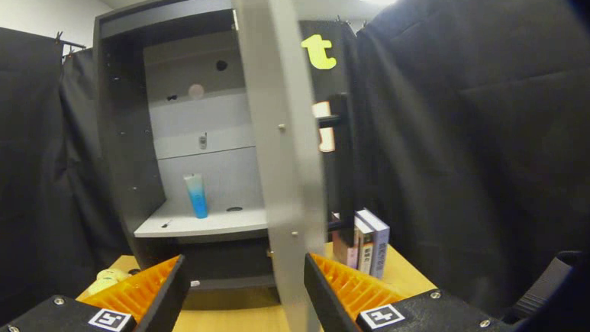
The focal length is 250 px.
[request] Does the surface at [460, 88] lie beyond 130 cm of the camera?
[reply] No
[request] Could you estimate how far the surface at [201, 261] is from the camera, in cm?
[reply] It's 65 cm away.
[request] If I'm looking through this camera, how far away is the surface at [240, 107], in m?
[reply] I'd say 0.73 m.
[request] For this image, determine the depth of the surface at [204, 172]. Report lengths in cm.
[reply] Somewhere near 73 cm.
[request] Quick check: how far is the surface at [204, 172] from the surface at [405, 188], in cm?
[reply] 85 cm
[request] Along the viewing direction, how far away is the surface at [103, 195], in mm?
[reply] Looks like 854 mm.
